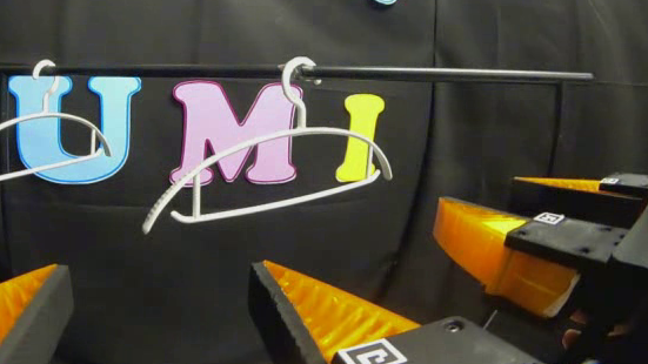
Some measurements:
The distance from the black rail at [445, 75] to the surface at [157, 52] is 72cm.
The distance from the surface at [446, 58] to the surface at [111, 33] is 115cm.
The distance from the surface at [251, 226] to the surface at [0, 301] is 98cm.
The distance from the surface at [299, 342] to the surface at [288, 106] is 97cm.
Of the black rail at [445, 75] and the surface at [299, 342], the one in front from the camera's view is the surface at [299, 342].
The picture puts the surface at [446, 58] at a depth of 131cm.
